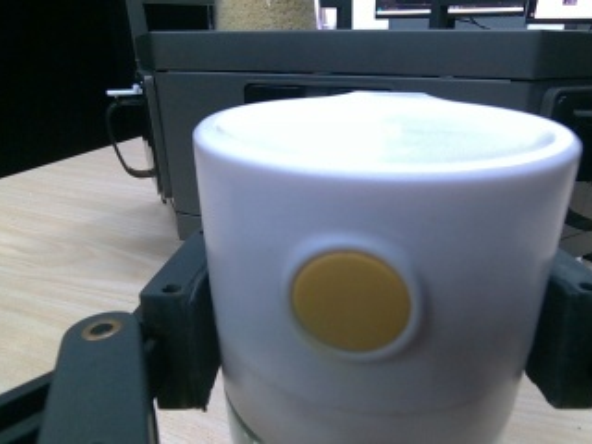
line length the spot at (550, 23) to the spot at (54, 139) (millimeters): 1852
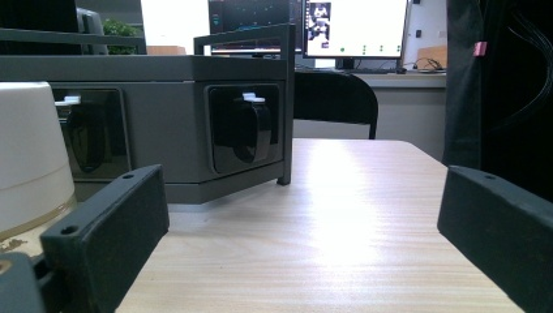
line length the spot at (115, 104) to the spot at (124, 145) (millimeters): 32
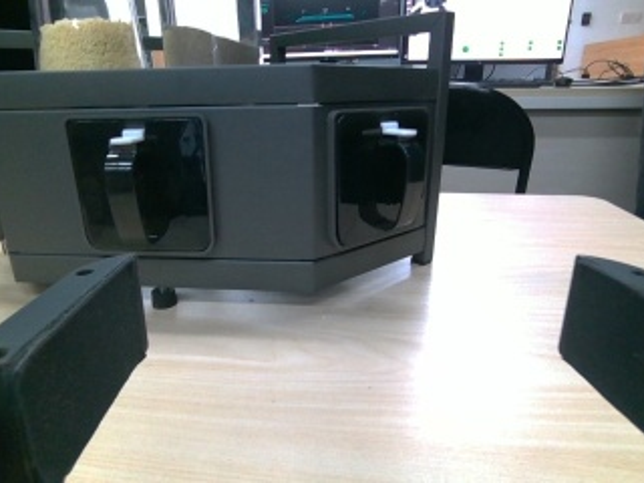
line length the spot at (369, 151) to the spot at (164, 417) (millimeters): 158
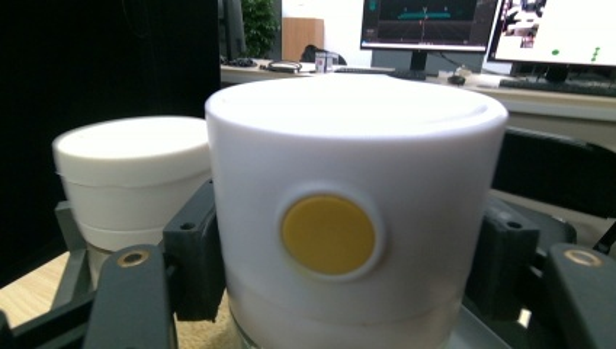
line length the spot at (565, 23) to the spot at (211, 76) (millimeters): 1474
